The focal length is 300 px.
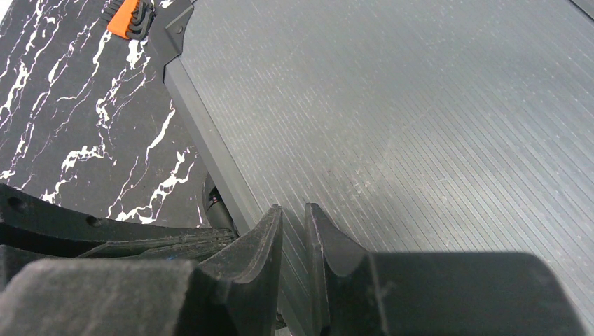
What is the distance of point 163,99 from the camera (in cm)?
32.1

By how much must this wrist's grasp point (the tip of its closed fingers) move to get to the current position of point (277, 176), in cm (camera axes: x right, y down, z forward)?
(-0.9, -1.6, 1.2)

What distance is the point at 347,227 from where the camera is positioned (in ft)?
0.483

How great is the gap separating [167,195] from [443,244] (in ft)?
0.840

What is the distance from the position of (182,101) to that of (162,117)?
0.492ft

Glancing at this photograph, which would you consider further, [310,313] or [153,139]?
[153,139]

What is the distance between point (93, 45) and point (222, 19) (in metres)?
0.275

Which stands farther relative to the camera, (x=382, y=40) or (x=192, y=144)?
(x=192, y=144)

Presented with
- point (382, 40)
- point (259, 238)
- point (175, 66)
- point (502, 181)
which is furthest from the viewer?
point (175, 66)

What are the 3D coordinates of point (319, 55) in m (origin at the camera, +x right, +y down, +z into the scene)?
(0.012, -0.063, 0.165)

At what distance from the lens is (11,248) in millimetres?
104

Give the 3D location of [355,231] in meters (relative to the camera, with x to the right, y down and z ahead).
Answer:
(0.028, 0.029, 0.146)

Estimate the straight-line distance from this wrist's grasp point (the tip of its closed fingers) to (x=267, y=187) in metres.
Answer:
0.021

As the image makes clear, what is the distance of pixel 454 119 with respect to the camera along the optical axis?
0.461 feet

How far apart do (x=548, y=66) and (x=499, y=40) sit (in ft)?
0.078

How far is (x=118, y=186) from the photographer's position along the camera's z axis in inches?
12.65

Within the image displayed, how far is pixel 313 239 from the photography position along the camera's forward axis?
0.100 metres

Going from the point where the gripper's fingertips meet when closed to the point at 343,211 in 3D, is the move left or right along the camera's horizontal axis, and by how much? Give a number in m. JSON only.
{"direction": "right", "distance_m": 0.024}

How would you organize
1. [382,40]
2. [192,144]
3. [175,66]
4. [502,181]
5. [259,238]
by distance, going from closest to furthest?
[259,238] < [502,181] < [382,40] < [175,66] < [192,144]

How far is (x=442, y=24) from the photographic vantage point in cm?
14.9

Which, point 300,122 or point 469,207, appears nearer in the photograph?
point 469,207

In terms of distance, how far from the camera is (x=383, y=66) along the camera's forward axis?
15.4 centimetres

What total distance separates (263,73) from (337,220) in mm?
93

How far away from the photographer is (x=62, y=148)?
0.354m

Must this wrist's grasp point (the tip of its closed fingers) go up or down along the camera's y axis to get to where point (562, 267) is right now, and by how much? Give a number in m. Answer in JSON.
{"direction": "down", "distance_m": 0.019}

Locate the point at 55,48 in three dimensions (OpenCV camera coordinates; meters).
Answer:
(-0.311, -0.158, 0.386)

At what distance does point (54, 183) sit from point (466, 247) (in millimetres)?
419
